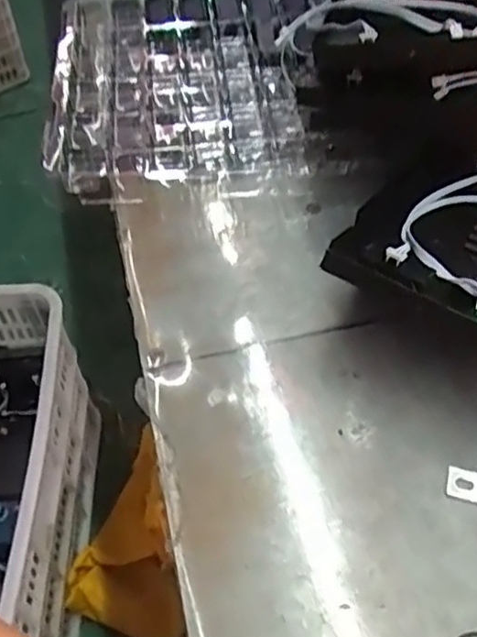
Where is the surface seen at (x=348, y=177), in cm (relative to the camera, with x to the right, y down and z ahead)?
(8.5, -11.0, 50.1)

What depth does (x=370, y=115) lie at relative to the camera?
46.5 centimetres

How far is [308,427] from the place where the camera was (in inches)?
15.33

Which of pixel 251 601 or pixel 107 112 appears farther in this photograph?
pixel 107 112

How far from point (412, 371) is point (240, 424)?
0.117 meters

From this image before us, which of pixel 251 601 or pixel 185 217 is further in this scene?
pixel 185 217

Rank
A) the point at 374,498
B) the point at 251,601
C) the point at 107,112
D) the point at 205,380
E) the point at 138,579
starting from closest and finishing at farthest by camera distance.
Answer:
the point at 251,601 < the point at 374,498 < the point at 205,380 < the point at 107,112 < the point at 138,579

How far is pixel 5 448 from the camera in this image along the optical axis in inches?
43.93

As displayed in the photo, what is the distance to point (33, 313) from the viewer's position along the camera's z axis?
3.403ft

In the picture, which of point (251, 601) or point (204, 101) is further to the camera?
point (204, 101)

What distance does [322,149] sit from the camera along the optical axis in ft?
1.648

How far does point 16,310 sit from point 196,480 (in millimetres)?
750

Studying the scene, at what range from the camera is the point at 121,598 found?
41.20 inches

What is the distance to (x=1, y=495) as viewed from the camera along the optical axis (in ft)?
3.410

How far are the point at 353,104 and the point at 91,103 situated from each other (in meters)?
0.233

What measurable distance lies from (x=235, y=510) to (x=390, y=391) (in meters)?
0.123

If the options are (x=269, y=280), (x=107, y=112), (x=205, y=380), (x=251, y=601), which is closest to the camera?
(x=251, y=601)

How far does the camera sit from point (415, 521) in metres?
0.361

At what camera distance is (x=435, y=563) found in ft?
1.138

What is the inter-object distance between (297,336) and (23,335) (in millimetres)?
750

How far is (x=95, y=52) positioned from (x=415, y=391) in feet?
1.454

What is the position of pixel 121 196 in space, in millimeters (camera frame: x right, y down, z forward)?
(-90, -93, 497)

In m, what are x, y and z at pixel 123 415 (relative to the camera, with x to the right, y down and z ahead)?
(-0.211, 0.178, 1.200)
